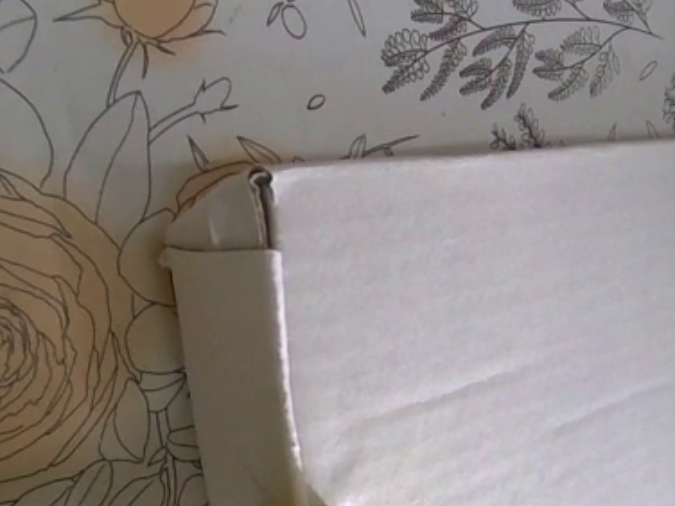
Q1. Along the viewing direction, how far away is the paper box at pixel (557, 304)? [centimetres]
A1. 12.1 centimetres

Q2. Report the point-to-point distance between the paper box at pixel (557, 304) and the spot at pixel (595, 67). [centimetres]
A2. 8.7 centimetres

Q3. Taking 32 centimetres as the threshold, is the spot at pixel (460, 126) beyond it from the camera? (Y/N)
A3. N

